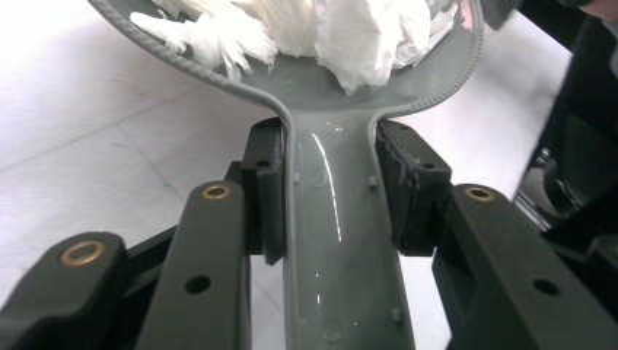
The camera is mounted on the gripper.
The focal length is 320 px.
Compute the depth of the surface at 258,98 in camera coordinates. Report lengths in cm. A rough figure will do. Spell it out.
ten centimetres
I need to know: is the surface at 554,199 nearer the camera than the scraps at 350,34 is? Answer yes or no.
no
